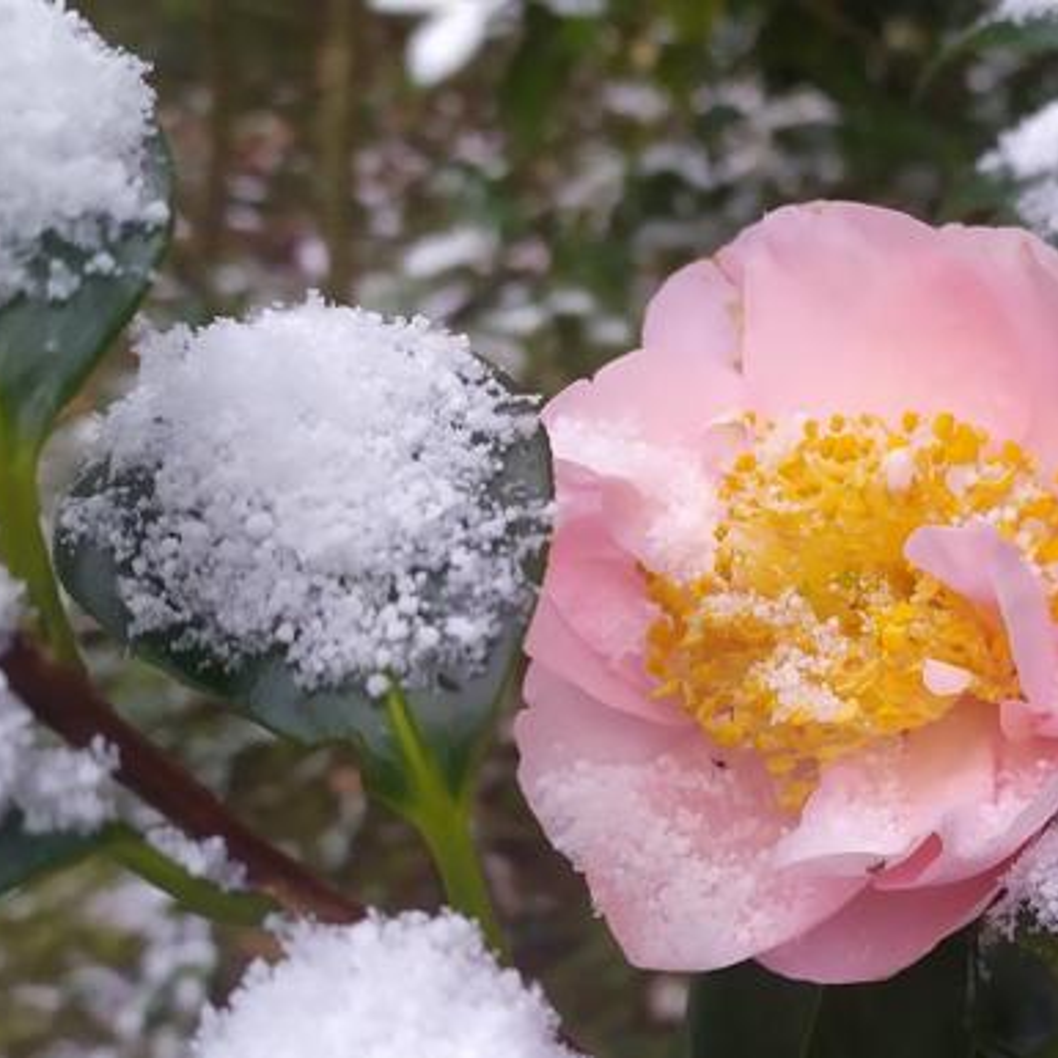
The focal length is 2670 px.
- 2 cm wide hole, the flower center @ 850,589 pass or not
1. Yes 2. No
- 2
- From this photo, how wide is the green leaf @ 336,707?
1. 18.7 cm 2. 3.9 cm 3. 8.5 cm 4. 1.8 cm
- 2
